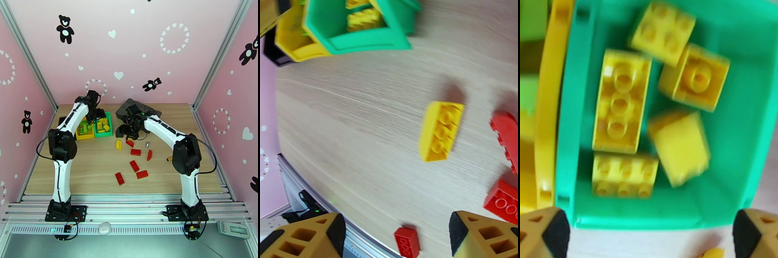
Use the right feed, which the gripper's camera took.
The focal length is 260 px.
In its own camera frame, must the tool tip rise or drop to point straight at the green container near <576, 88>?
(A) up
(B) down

A

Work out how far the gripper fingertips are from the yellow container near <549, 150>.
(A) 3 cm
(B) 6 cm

B

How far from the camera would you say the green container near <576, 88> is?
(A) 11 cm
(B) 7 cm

A

